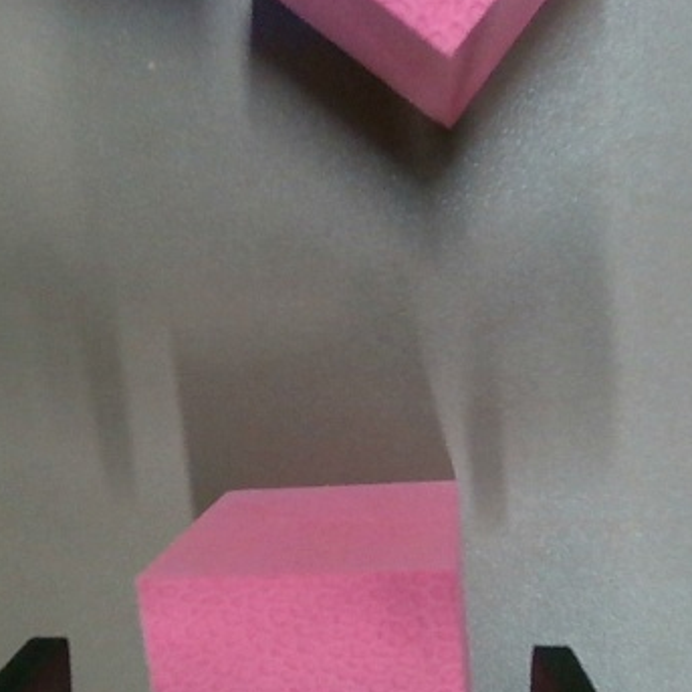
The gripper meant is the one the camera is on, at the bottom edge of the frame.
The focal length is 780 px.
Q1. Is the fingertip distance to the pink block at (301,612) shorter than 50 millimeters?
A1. yep

